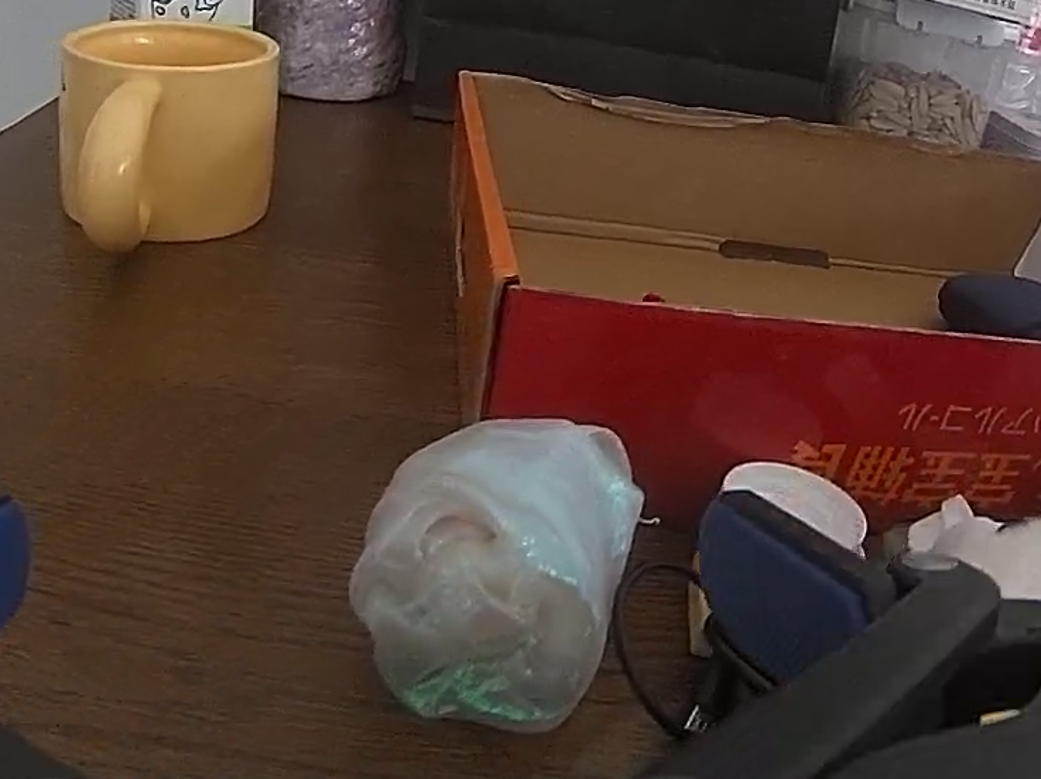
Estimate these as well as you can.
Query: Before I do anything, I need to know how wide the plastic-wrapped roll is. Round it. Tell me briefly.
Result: Around 0.05m across.
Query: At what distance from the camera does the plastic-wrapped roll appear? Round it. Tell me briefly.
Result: Close to 0.19m.
